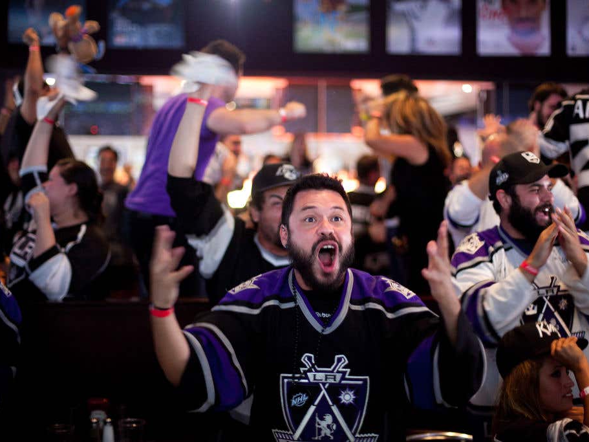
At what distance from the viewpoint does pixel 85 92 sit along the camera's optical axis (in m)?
4.60

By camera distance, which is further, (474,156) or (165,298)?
(474,156)

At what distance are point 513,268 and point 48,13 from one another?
6.81 m

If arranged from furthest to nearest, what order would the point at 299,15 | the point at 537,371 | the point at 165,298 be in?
1. the point at 299,15
2. the point at 537,371
3. the point at 165,298

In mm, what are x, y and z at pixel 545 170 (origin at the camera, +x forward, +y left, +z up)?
(3439, -1171, 236)

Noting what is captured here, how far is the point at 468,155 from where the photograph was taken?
9.02 m

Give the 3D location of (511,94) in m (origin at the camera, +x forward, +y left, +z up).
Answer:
(8.70, -2.56, 1.50)

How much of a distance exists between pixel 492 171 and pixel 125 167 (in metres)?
6.07

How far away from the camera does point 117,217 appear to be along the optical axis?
25.3 feet

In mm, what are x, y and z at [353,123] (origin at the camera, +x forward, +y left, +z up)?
(9129, -726, 1197)

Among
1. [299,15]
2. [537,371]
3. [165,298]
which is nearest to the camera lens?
[165,298]

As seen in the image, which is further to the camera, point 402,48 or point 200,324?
point 402,48

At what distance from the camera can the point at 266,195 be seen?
12.3ft

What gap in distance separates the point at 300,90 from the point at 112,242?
290 cm

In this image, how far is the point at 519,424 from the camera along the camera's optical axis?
9.51 feet

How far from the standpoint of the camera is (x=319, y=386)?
7.92 feet

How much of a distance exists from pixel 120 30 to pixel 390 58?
3.10 m

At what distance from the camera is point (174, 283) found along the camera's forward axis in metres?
2.15

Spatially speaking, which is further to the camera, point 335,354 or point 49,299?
point 49,299

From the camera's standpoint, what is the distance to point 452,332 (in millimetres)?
2119

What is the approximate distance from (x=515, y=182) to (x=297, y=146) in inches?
161

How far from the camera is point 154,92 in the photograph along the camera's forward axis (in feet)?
28.8

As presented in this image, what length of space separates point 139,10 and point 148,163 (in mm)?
4915
